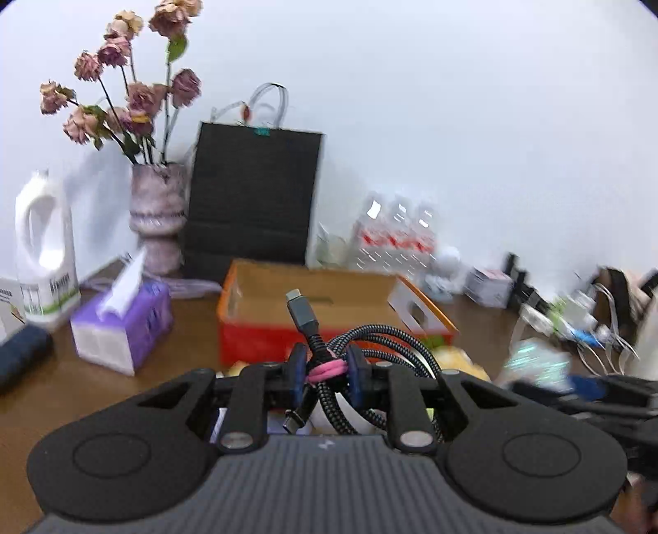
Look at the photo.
Check which of the orange cardboard box at <263, 333> and the flower vase at <158, 218> is farther from the camera.
Answer:
The flower vase
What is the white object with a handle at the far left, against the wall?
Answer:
A plastic jug
Farther one, the purple tissue box at <123, 325> or the black paper bag at <251, 197>?
Answer:
The black paper bag
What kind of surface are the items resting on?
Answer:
A brown tabletop
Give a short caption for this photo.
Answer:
Gripper holding a bundled cable over a cluttered table
Can you measure the flower vase at <158, 218> to the black paper bag at <251, 197>? A rough figure will do.
Answer:
About 204mm
